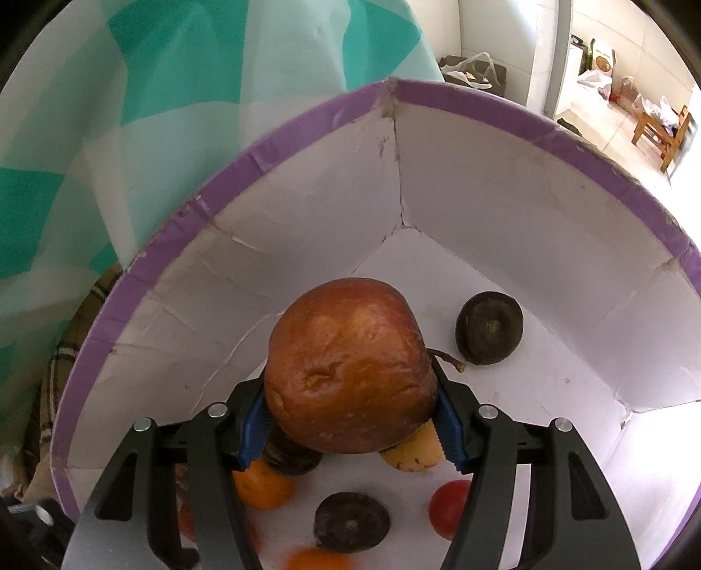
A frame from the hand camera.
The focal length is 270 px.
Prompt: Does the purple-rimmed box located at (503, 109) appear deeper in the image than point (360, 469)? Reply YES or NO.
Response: NO.

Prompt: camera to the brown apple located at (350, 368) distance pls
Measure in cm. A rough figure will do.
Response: The camera is 8 cm from the brown apple located at (350, 368).

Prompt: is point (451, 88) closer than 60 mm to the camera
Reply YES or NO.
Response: NO.

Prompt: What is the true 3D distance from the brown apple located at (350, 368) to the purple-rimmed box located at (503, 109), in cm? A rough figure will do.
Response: Roughly 11 cm in a straight line.

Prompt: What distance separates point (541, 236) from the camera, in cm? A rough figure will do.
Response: Estimated at 11 cm.

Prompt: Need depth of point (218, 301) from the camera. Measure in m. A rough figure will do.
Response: About 0.12 m.

